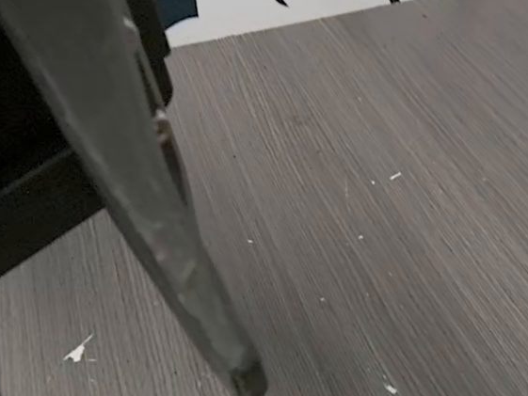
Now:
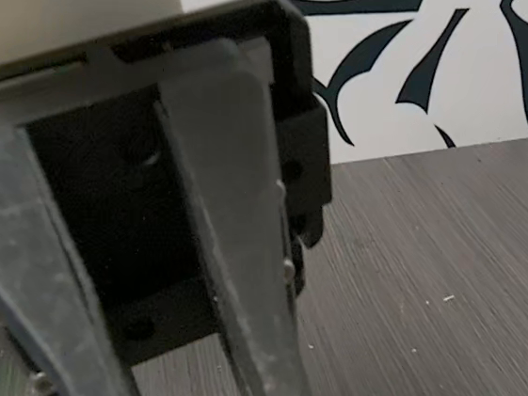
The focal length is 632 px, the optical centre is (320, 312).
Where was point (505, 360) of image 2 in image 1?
[456, 241]
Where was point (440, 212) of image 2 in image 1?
[382, 79]
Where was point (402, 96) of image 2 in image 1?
out of view
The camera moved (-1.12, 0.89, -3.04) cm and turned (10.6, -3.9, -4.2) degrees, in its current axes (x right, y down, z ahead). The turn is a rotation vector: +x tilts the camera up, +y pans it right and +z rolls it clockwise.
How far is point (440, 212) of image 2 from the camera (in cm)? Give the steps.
In image 1: (382, 79)
Lens distortion: small, but non-square pixels can throw off triangulation
Depth ≈ 60.3 cm
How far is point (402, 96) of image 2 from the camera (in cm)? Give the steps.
In image 1: out of view, so can't triangulate
Depth ≈ 73.4 cm
